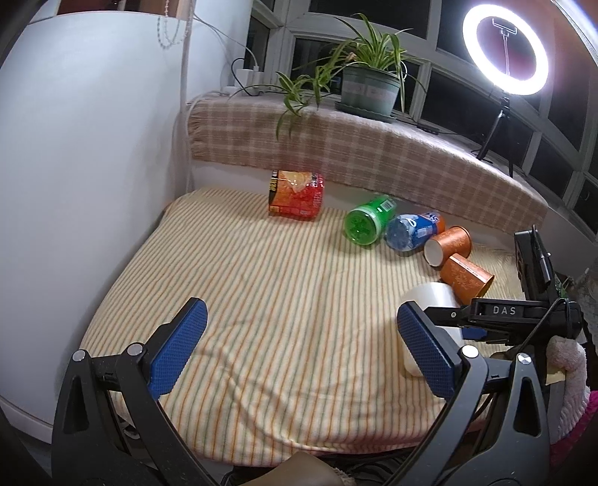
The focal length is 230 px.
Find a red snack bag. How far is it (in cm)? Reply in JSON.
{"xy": [295, 193], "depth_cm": 39.8}
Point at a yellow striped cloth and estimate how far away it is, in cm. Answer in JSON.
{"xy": [295, 363], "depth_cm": 22.0}
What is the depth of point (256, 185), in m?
0.484
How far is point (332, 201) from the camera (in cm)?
47.7
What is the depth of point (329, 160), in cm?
42.5
